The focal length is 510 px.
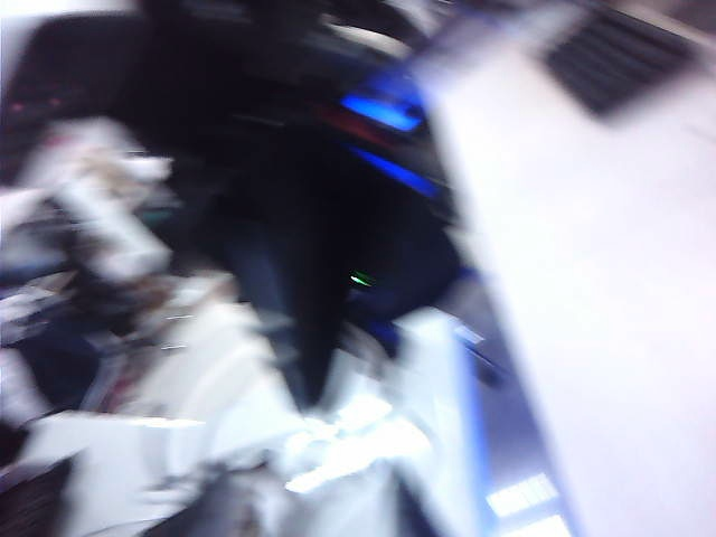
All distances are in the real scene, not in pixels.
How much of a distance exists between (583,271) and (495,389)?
15.0 centimetres

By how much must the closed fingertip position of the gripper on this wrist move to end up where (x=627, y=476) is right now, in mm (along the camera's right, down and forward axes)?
(187, 105, 251)

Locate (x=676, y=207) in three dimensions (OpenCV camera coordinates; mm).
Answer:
(300, -57, 492)

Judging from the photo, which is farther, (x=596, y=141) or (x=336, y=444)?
(x=596, y=141)

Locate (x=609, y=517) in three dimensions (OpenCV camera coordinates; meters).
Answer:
(0.160, 0.164, 0.335)

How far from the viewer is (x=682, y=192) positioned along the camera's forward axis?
50.1 centimetres

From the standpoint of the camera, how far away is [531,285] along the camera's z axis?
53.5 centimetres

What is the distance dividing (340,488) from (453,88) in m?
0.917

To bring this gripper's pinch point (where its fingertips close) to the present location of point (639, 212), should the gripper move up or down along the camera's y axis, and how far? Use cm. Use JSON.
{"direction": "up", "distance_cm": 9.3}

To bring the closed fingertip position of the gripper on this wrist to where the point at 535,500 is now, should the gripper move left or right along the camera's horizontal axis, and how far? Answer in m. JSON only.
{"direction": "right", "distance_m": 0.134}

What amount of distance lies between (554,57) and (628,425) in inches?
28.15

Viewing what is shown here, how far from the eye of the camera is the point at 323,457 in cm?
54.3

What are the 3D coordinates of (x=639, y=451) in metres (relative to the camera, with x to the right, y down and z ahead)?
(0.190, 0.127, 0.353)

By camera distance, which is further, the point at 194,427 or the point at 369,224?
the point at 194,427

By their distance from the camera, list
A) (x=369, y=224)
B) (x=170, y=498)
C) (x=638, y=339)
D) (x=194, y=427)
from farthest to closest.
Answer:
(x=194, y=427)
(x=170, y=498)
(x=638, y=339)
(x=369, y=224)

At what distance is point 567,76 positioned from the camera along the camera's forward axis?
81.3 cm

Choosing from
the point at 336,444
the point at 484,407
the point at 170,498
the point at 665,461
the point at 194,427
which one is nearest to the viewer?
the point at 665,461

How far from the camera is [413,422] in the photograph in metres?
0.500

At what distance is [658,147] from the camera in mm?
573

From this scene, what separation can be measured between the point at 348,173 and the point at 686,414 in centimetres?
32.3

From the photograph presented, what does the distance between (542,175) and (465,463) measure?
1.330ft

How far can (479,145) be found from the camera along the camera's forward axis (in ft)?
2.807

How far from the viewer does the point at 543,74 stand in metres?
0.901

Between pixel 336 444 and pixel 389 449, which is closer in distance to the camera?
pixel 389 449

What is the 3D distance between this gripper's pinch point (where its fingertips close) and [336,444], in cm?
47.5

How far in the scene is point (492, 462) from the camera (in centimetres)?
41.8

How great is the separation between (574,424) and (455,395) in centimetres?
12.1
